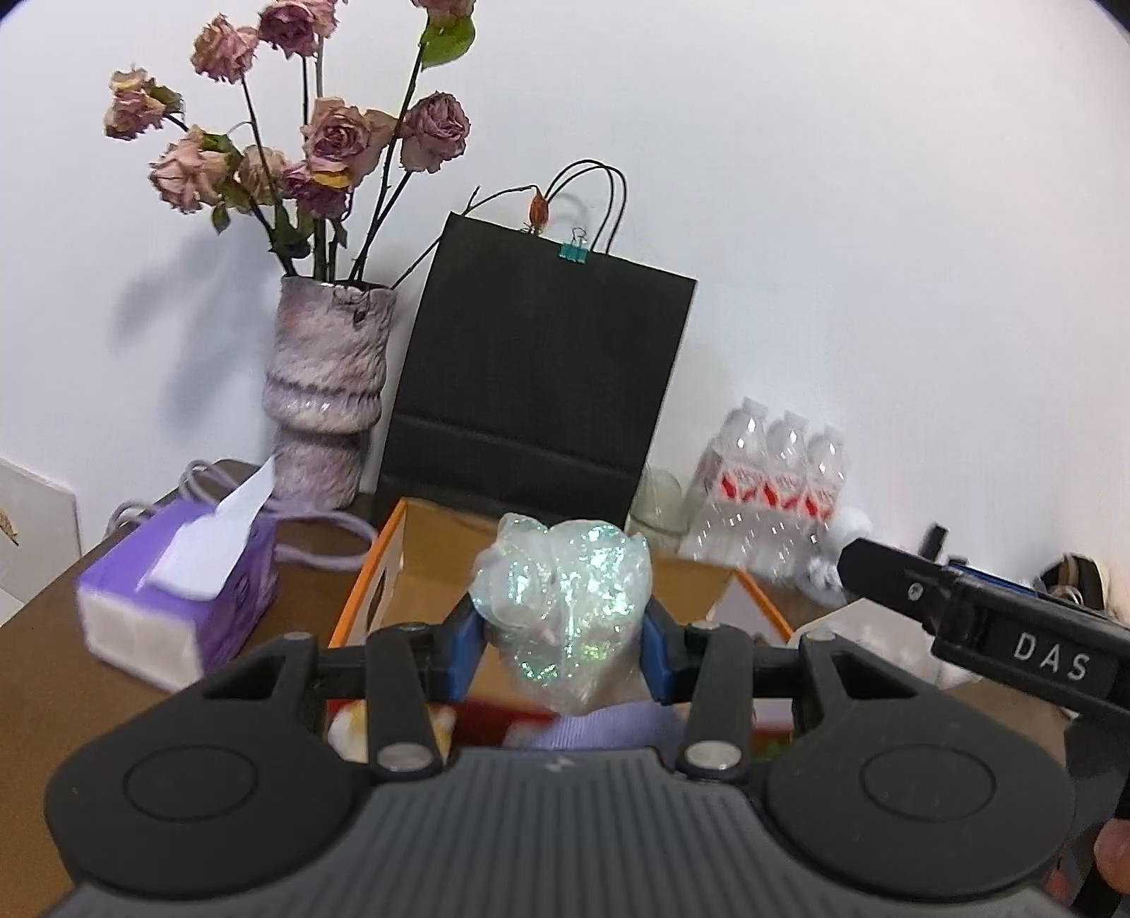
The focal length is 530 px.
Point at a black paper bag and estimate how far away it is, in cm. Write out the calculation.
Position in the image: (539, 361)
Edge pixels: (405, 361), (653, 429)
Span in the image = sqrt((653 - 405)^2 + (429 - 361)^2) = 257 px
Real span: about 25.0 cm
Distance from the camera = focal length * real span / span in the image = 530 * 25.0 / 257 = 51.6 cm
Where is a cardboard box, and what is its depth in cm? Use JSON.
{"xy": [421, 559], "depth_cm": 46.8}
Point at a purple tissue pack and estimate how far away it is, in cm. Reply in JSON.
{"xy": [167, 639], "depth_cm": 23.1}
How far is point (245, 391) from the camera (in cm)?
58.7
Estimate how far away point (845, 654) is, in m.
0.087
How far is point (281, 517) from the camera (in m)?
0.480
